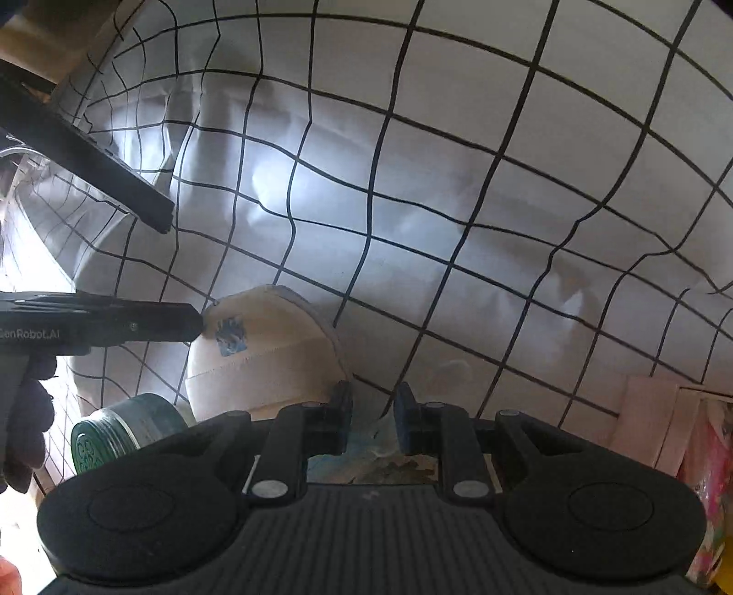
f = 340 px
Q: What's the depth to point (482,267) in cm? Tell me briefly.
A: 16.9 centimeters.
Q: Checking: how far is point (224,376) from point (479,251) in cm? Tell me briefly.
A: About 14.1 centimeters, straight-line.
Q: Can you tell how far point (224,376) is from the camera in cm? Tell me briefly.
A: Looks like 15.7 centimeters.
